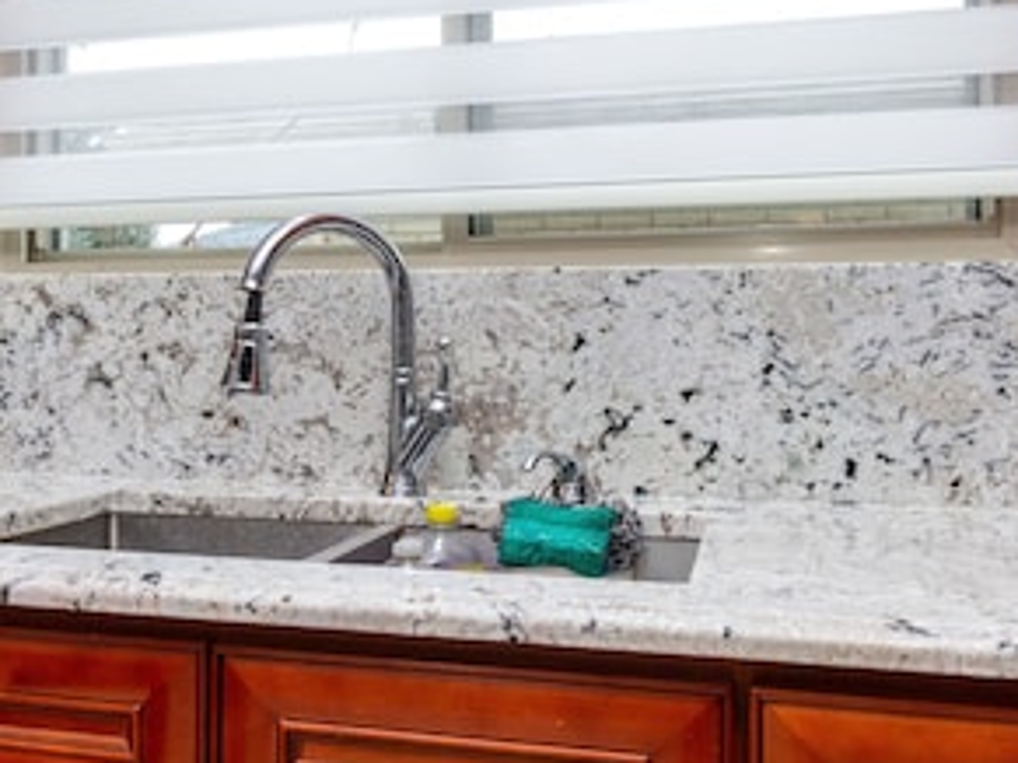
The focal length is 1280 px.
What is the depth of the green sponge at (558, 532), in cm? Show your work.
Opposite edges: (498, 528), (617, 542)
Real size ≈ 13.1 cm
Size in pixels = √((617 − 498)² + (542 − 528)²) = 120 px
Distance = focal length × real size / size in pixels = 1280 × 13.1 / 120 = 139.7 cm
